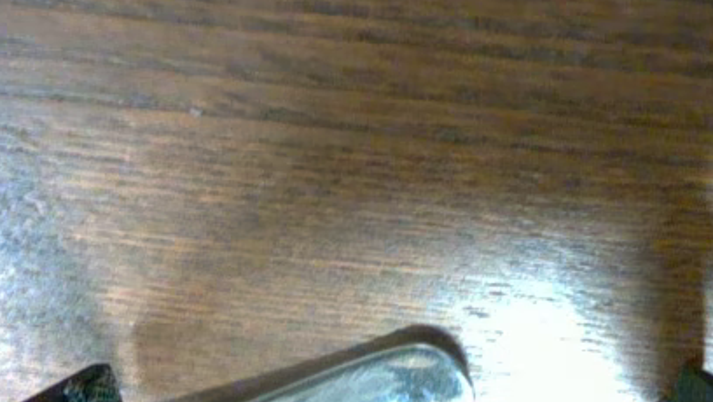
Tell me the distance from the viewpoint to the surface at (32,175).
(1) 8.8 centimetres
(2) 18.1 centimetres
1
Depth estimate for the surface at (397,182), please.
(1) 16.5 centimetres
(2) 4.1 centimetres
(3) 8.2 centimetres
3
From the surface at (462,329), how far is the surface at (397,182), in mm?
28 millimetres
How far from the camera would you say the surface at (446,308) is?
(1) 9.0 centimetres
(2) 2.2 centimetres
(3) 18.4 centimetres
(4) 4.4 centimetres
1
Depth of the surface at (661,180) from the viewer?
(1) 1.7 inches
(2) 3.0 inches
2
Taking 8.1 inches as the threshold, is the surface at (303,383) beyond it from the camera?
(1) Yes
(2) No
2
